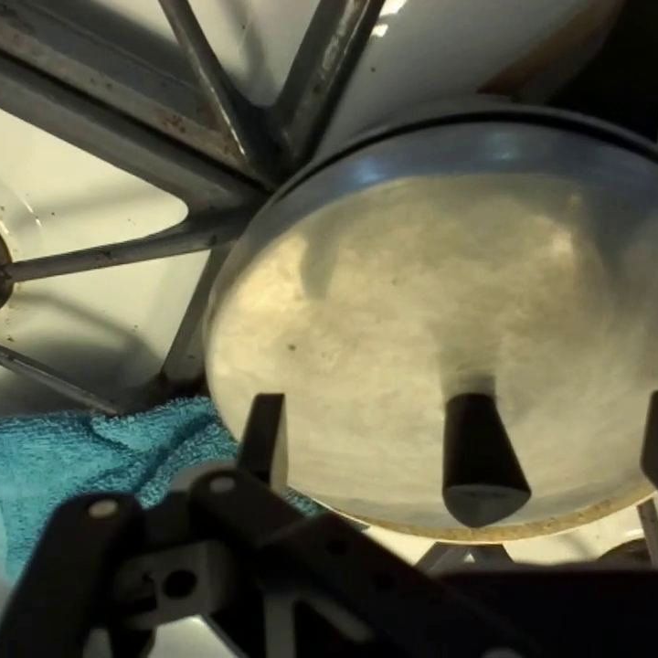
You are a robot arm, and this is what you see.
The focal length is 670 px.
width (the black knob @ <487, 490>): 1.9 centimetres
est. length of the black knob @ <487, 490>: 3.3 centimetres
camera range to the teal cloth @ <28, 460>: 28.1 centimetres
